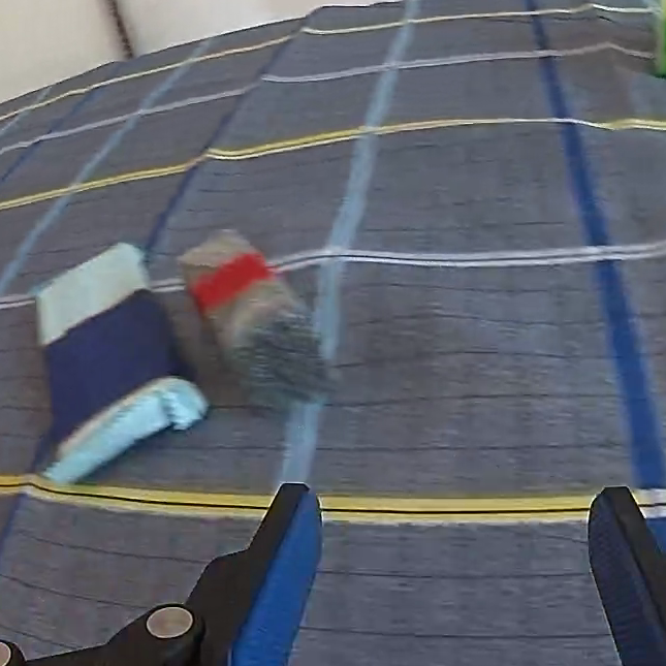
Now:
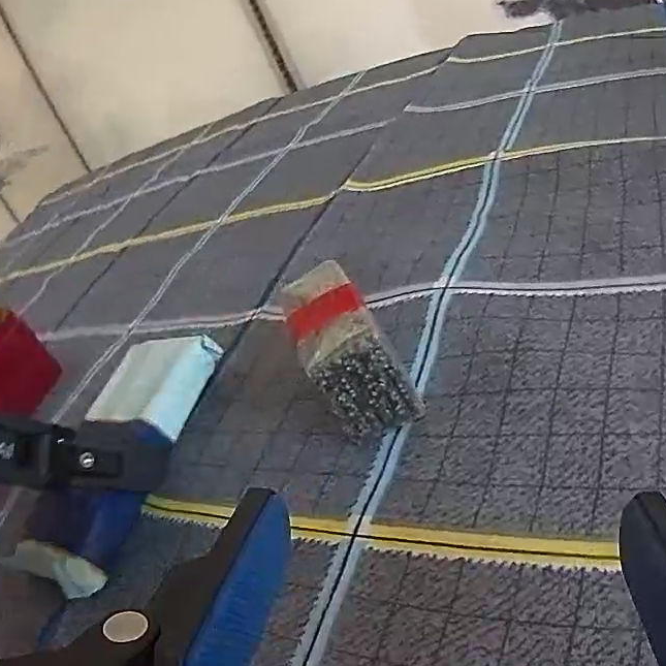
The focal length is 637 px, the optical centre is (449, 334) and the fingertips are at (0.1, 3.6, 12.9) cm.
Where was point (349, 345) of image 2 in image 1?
[265, 314]
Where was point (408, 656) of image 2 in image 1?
[370, 623]
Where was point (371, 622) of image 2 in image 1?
[323, 594]
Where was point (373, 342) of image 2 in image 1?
[291, 310]
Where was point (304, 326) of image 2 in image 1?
[212, 296]
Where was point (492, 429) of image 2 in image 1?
[408, 394]
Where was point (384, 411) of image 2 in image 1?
[298, 381]
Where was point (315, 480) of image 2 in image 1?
[229, 456]
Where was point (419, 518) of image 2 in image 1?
[353, 487]
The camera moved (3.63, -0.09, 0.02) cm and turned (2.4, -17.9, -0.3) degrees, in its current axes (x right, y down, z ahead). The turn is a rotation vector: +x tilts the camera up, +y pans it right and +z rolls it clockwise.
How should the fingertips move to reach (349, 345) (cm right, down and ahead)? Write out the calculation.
Same point in image 1: (265, 314)
Lens distortion: small
Without the rotation = (265, 314) rotated by (-2.4, 17.9, 0.3) degrees = (469, 341)
Parallax in x = 469 - 349 = 120 px
Pixels from centre = 469 - 449 = 20 px
Depth = (focal length · move right - pixels from centre · move ahead) / parallax = (637 · 3.63 - 20 · 0.02) / 120 = (2312.31 - 0.4) / 120 = 2311.91 / 120 = 19.3 cm
Right of the camera = (x - centre x) · depth / focal length = (349 - 449) · 19.3 / 637 = -3.0 cm
Down from the camera = (y - centre y) · depth / focal length = (345 - 334) · 19.3 / 637 = 0.3 cm
From the fingertips = (right, down, depth) - fingertips = (-3.0, 0.3, 19.3) - (0.1, 3.6, 12.9) = (-3.1, -3.3, 6.4) cm
Is that point where the fingertips would close? no
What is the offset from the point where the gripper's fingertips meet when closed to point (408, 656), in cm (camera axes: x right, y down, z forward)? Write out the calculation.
Same point in image 1: (370, 623)
Lens distortion: significant, but it mostly cancels in the depth
Without the rotation = (370, 623) rotated by (-2.4, 17.9, 0.3) degrees = (570, 659)
Parallax in x = 570 - 408 = 162 px
Pixels from centre = 570 - 449 = 121 px
Depth = (focal length · move right - pixels from centre · move ahead) / parallax = (637 · 3.63 - 121 · 0.02) / 162 = (2312.31 - 2.42) / 162 = 2309.89 / 162 = 14.3 cm
Right of the camera ≈ -1.0 cm
Down from the camera ≈ 8.0 cm
From the fingertips = (right, down, depth) - fingertips = (-1.0, 8.0, 14.3) - (0.1, 3.6, 12.9) = (-1.1, 4.4, 1.4) cm
Is that point where the fingertips would close? no
